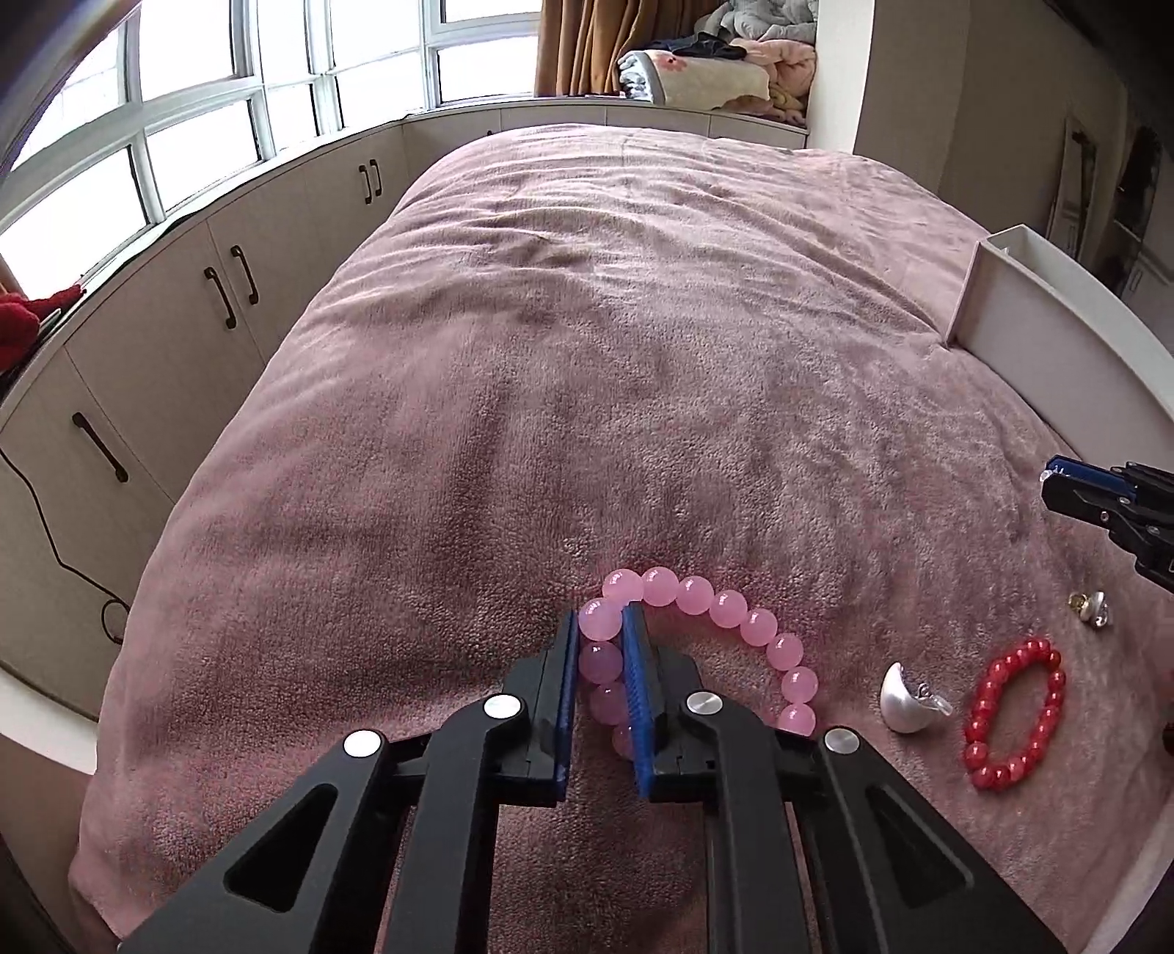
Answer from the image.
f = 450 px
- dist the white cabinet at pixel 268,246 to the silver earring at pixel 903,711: 1062 mm
